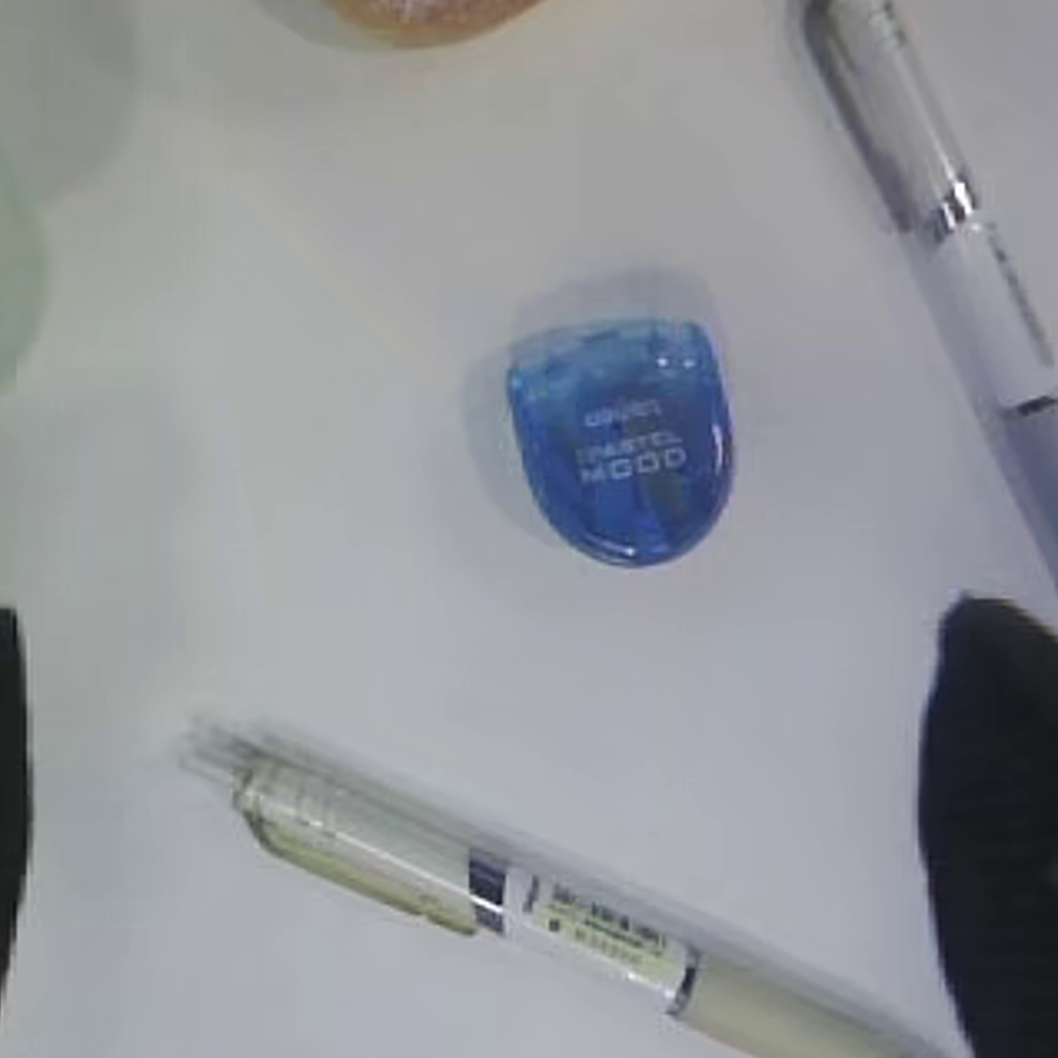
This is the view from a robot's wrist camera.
How wide does the blue pencil sharpener measure? Tell me briefly.
I'd say 3.6 cm.
Can you tell how far the cream pen is from the camera? Tell me briefly.
28.2 cm.
What's the distance from my viewpoint to the blue pencil sharpener? Tell me briefly.
The depth is 27.3 cm.
Taking depth into account, what's the distance between the blue pencil sharpener near column 620, row 440 and the cream pen near column 580, row 923? Tell me briefly.
Just about 8.4 cm.
